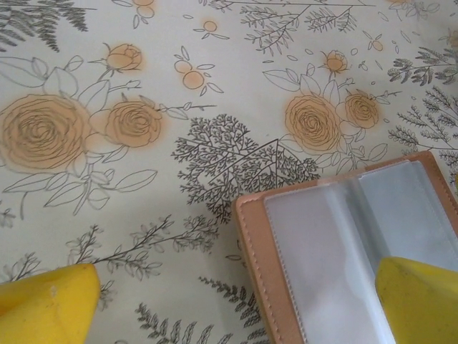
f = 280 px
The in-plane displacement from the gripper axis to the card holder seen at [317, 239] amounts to 0.044 metres to the right and 0.025 metres down.
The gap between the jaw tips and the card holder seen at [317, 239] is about 0.069 metres.
